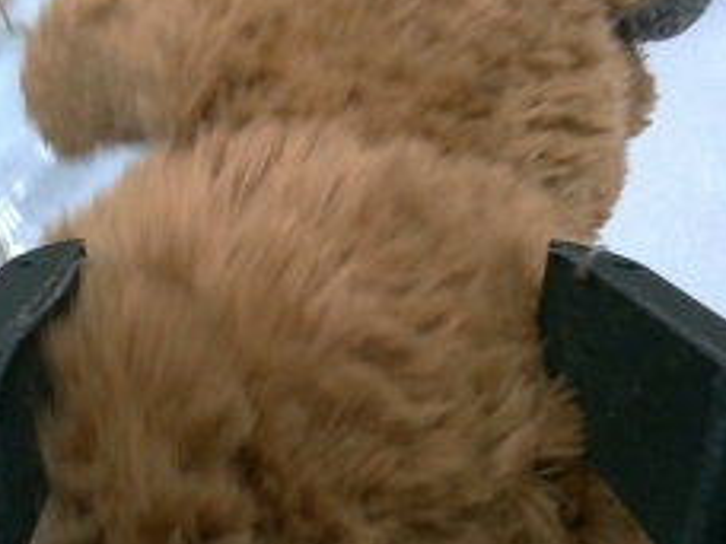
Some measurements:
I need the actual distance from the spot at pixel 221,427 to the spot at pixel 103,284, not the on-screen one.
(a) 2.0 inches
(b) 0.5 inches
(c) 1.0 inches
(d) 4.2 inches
(c) 1.0 inches
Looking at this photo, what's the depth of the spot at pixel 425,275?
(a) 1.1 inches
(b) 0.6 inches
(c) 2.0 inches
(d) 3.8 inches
(d) 3.8 inches
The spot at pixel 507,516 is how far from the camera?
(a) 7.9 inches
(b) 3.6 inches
(b) 3.6 inches
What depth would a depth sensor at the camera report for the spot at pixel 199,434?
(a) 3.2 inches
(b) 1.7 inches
(a) 3.2 inches
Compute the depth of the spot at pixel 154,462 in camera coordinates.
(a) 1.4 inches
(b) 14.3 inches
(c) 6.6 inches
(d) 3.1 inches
(d) 3.1 inches
